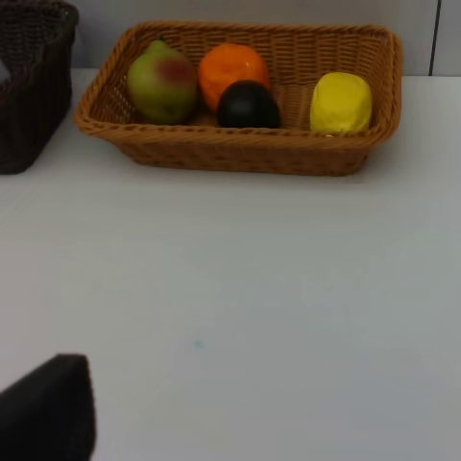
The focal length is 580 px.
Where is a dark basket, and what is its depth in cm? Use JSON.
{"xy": [34, 86], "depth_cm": 54.0}
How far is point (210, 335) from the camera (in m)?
0.438
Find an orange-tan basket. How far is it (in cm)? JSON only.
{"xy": [240, 149], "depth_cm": 51.3}
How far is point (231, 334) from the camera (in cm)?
43.8
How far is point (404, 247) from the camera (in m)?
0.489
